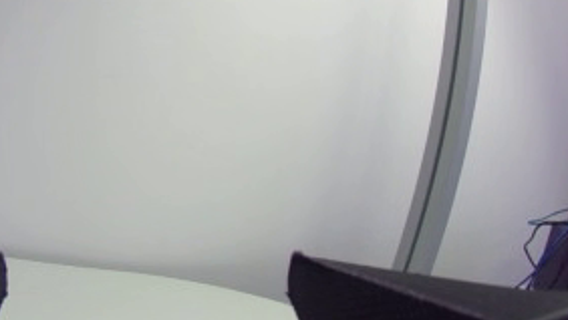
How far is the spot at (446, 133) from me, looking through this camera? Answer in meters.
0.717

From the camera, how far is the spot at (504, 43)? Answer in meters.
1.020

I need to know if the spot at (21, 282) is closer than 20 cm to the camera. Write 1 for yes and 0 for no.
0

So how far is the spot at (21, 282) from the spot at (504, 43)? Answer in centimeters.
114.4

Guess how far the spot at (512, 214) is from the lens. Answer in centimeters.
116.8

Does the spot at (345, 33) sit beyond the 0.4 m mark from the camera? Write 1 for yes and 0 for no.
1

